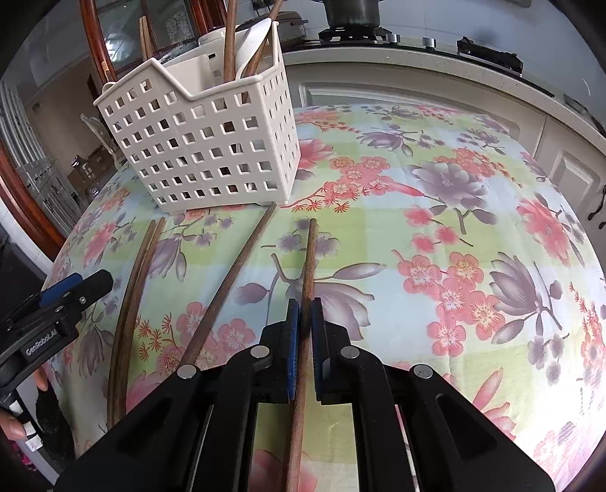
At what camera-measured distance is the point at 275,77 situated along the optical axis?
137 mm

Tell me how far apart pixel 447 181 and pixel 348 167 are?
0.099 meters

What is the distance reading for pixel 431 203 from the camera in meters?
0.171

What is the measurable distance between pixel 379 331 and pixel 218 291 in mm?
105

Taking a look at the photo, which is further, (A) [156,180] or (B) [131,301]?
(A) [156,180]

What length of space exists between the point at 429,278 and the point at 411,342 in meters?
0.044

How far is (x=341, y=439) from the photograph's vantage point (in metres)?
0.087

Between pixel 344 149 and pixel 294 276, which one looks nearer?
pixel 294 276

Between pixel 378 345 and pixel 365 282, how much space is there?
4.1 centimetres

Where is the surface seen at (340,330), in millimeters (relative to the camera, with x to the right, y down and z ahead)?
(15, 34, 94)

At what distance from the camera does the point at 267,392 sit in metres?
0.063

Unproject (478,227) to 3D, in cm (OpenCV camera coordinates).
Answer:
(13.9, -1.8, 14.9)

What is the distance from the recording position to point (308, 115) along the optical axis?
0.326 m

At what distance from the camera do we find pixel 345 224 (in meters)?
0.171

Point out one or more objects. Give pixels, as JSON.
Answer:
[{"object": "hob", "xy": [378, 36]}, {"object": "white spoon", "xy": [253, 38]}]

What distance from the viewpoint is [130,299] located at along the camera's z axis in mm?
158

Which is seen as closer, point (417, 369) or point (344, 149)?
point (417, 369)

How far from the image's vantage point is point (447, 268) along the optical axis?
0.134 meters
